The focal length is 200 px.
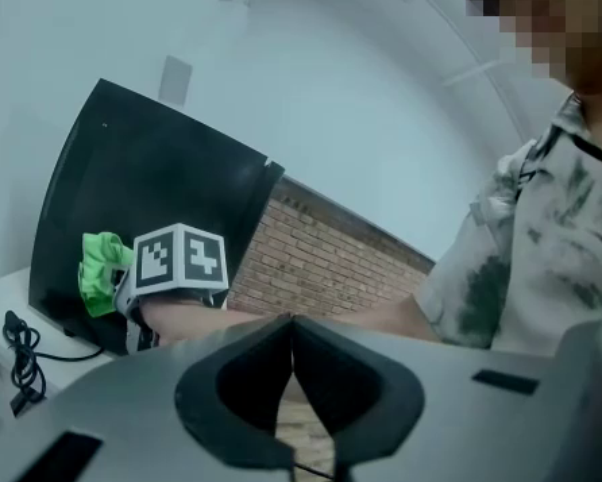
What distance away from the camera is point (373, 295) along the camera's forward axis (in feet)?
5.633

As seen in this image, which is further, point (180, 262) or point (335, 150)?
point (335, 150)

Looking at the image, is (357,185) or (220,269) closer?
(220,269)

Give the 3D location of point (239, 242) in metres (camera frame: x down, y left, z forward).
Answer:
(0.004, 0.106, 0.345)

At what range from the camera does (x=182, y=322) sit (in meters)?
0.168

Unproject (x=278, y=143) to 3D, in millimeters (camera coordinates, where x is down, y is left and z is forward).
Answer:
(-552, 125, 1071)

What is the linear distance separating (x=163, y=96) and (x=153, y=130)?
0.850 meters

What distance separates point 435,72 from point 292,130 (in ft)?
6.185

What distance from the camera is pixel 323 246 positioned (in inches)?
57.18

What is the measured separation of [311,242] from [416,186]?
40.18 inches

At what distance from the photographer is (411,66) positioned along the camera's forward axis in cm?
137.1

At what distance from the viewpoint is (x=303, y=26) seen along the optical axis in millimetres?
966

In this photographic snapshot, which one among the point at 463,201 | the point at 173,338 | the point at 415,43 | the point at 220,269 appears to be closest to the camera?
the point at 173,338

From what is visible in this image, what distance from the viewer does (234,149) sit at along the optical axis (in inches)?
12.18

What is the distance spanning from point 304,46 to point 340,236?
4.505 feet

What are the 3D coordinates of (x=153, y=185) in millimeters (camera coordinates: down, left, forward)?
(-84, 238, 274)

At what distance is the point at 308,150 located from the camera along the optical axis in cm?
114.6

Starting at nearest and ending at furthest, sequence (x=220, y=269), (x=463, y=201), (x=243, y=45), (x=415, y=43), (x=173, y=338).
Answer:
(x=173, y=338) < (x=220, y=269) < (x=243, y=45) < (x=415, y=43) < (x=463, y=201)

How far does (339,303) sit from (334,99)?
1489mm

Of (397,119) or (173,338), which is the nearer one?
(173,338)

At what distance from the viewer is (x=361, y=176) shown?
4.347 ft

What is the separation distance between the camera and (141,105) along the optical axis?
23.4cm

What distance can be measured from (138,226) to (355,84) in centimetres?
157.8
